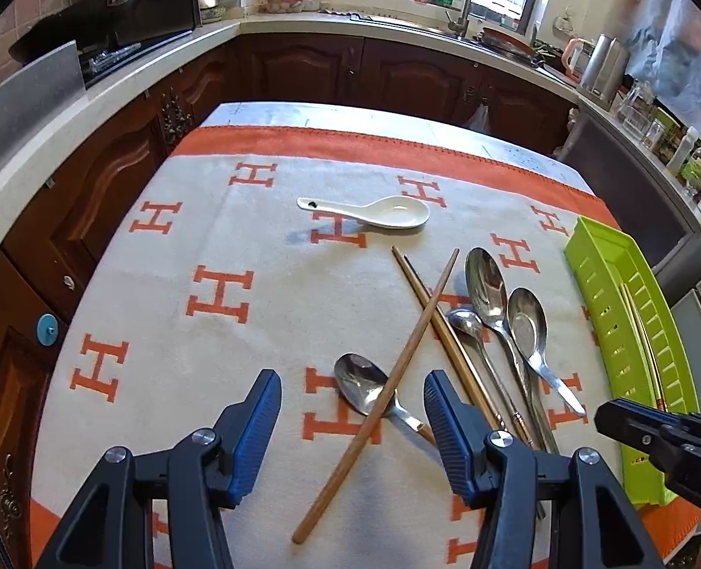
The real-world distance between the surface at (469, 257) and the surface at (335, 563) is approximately 9.1 inches.
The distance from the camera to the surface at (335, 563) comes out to 4.7 inches.
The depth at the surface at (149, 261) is 8.7 inches.
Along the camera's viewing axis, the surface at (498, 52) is 31.6 inches out.
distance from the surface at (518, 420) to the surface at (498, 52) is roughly 47.2 inches
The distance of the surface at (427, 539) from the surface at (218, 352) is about 6.9 inches.
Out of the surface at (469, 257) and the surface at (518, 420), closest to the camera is the surface at (518, 420).
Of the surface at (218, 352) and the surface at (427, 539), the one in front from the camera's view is the surface at (427, 539).
